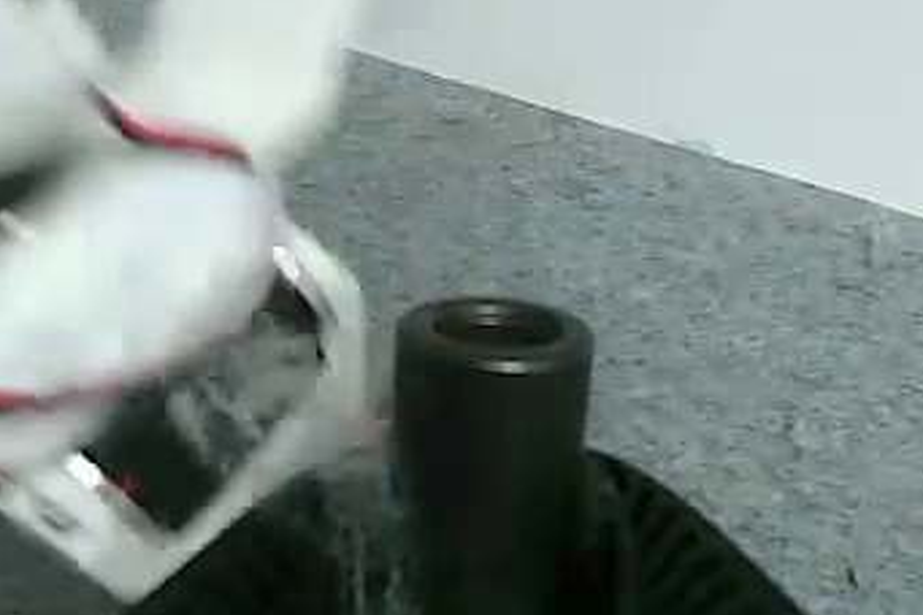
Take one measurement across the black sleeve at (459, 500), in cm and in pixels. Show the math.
Actual size ≈ 2.0 cm
Endpoints: (391, 497), (583, 507)
Size in the image = √((583 - 391)² + (507 - 497)²) = 192 px
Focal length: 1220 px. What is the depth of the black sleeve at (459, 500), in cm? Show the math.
Depth = focal length × actual size / size in the image = 1220 × 2.0 / 192 = 12.7 cm
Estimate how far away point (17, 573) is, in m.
0.275
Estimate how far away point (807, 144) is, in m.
0.481
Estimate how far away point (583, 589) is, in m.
0.123
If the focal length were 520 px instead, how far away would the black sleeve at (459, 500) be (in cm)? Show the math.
Depth = focal length × actual size / size in the image = 520 × 2.0 / 192 = 5.4 cm
